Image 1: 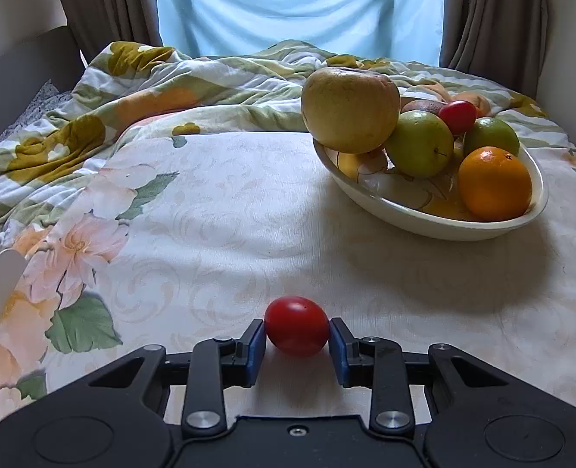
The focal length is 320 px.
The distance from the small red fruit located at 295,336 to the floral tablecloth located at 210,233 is 113 mm.
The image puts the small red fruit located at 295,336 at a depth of 132 mm.
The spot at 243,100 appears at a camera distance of 792 mm.
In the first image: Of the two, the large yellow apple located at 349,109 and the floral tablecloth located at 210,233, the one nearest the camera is the large yellow apple.
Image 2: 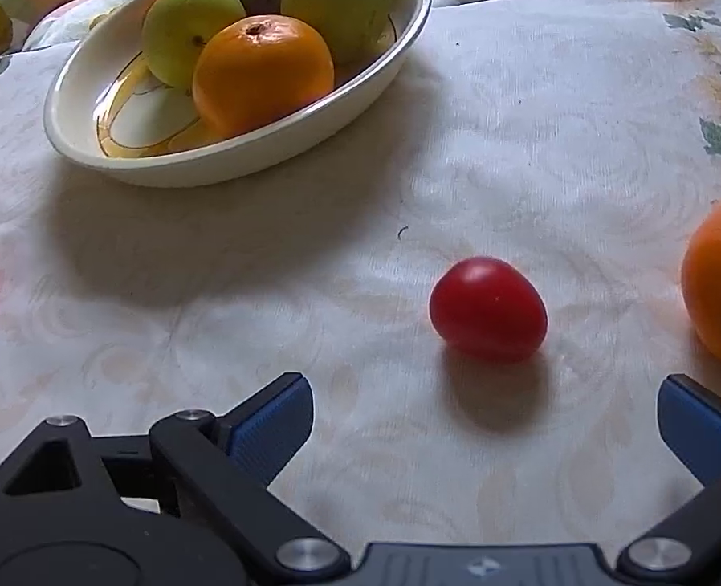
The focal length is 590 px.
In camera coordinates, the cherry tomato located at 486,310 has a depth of 163 mm.
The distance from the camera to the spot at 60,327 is 218 mm.
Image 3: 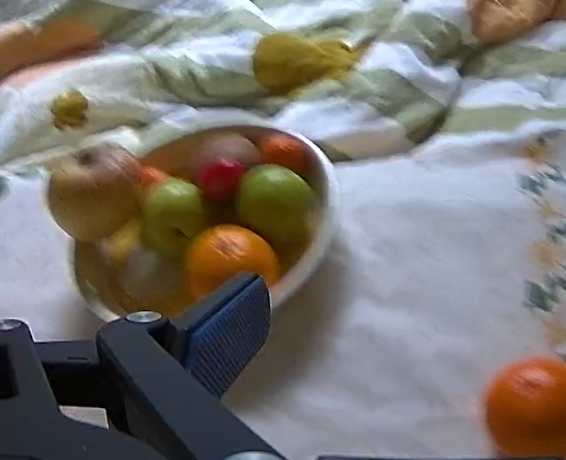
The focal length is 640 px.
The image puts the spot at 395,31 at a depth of 811 mm.
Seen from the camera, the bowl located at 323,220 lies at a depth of 417 mm.
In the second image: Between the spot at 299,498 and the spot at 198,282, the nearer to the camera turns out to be the spot at 299,498.
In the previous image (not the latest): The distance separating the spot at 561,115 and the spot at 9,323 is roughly 251 mm.
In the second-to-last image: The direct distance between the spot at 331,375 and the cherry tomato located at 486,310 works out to 53 mm.
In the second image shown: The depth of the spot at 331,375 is 184 mm.
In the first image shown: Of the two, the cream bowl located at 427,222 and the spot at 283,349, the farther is the cream bowl located at 427,222.
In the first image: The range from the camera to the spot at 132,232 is 228 mm.
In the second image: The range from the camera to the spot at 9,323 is 225 mm.
